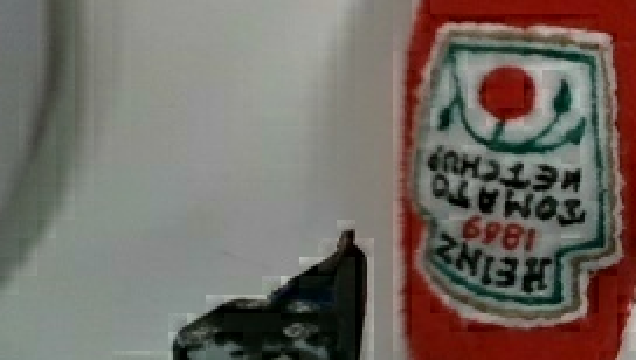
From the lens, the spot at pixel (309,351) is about 108 mm away.
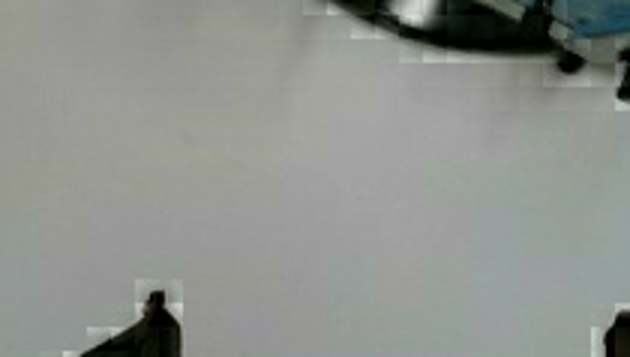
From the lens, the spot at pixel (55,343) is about 480 mm away.
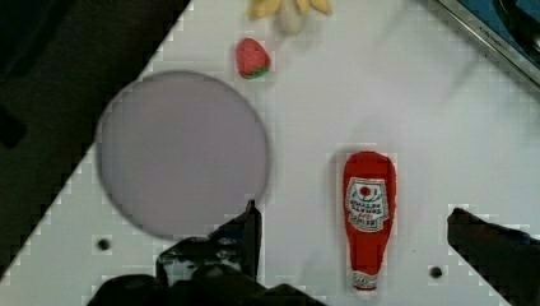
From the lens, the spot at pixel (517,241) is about 127 mm away.
